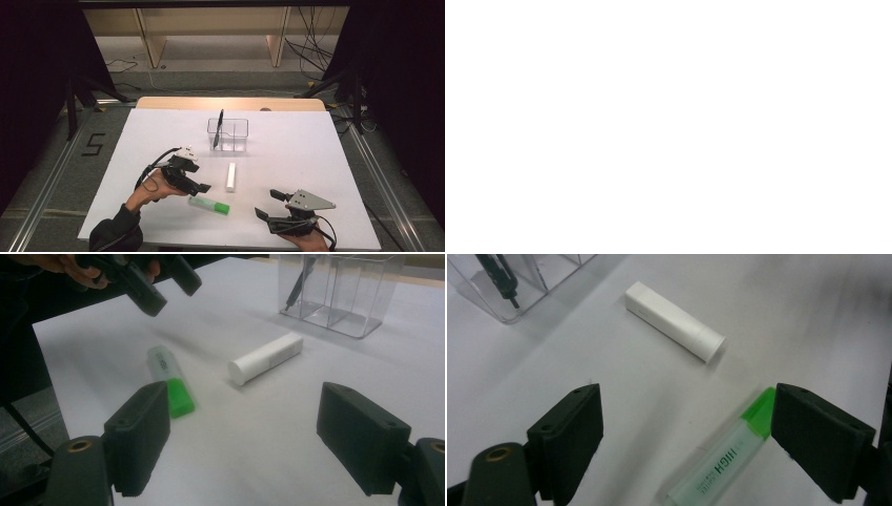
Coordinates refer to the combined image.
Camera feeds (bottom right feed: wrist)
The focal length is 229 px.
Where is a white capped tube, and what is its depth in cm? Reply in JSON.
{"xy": [673, 319], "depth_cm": 18.0}
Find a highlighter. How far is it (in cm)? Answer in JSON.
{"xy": [720, 463], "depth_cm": 15.1}
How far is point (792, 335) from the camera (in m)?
0.222
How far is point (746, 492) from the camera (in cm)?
16.0
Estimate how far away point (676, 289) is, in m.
0.221
